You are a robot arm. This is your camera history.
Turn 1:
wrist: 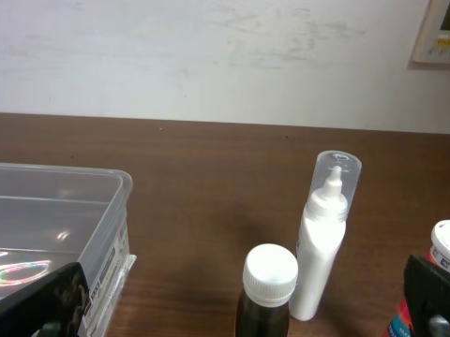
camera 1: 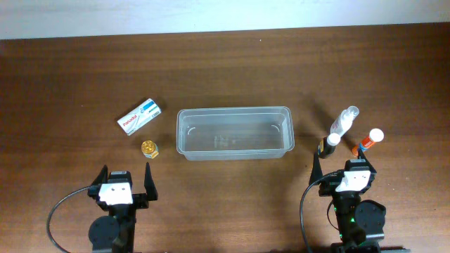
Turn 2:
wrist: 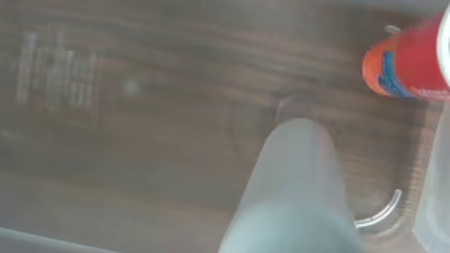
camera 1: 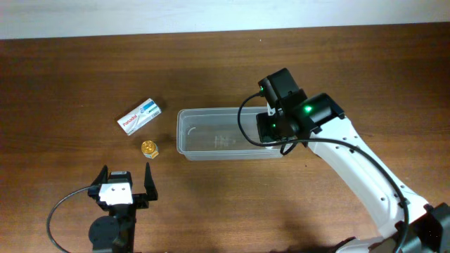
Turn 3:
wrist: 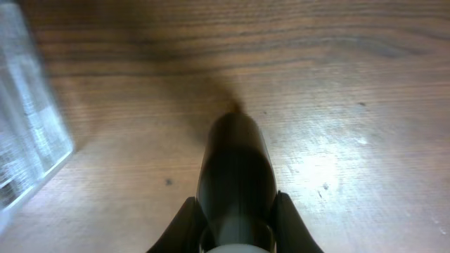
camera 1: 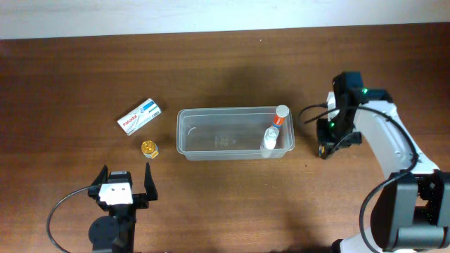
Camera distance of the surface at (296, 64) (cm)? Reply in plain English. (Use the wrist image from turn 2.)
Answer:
Depth: 25.5 centimeters.
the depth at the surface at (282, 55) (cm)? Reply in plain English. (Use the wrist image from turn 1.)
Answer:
About 54.2 centimeters.
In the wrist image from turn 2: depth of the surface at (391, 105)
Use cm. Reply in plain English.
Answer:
Estimated at 24.9 centimeters.
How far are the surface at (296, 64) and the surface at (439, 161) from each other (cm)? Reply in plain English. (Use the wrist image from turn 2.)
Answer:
Around 8.6 centimeters, point to point.
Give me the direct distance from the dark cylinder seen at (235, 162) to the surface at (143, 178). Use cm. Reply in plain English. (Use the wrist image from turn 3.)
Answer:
11.2 centimeters
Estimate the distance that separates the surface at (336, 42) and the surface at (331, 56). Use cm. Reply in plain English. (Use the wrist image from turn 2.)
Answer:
Estimated: 0.7 centimeters.
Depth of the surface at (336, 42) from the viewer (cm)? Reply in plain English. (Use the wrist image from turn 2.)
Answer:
25.1 centimeters.
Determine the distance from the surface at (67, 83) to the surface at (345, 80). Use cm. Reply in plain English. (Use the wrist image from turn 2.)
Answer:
Somewhere around 14.2 centimeters.
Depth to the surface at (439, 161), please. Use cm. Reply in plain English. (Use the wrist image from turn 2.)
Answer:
Somewhere near 24.8 centimeters.
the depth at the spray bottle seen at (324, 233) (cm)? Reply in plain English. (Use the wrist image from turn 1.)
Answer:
The spray bottle seen at (324, 233) sits about 20.9 centimeters away.
